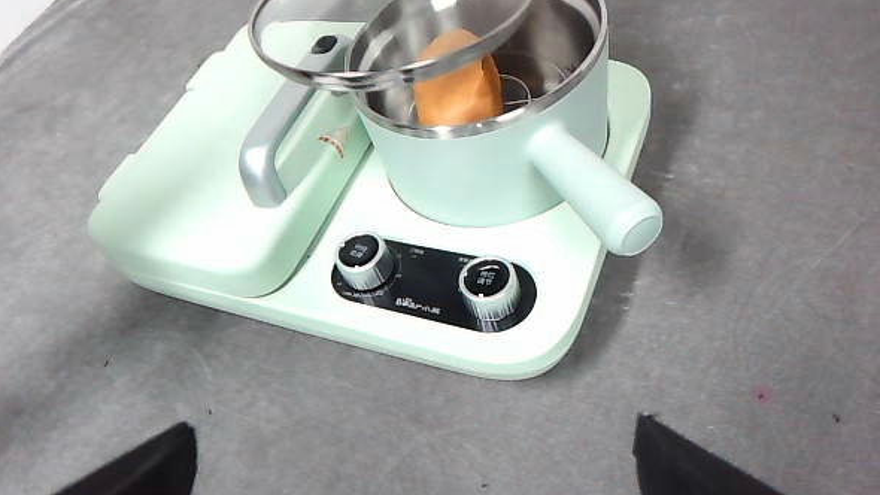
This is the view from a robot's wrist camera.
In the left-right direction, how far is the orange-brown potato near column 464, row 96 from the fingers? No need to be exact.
About 3 centimeters right, I think.

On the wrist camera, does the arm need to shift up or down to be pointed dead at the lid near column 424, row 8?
Move up in the image.

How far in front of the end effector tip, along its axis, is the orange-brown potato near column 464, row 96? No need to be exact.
30 centimeters or so.

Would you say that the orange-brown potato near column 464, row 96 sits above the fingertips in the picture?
Yes.

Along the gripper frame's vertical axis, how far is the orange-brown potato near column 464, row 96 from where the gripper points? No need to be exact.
Offset is 3 centimeters up.

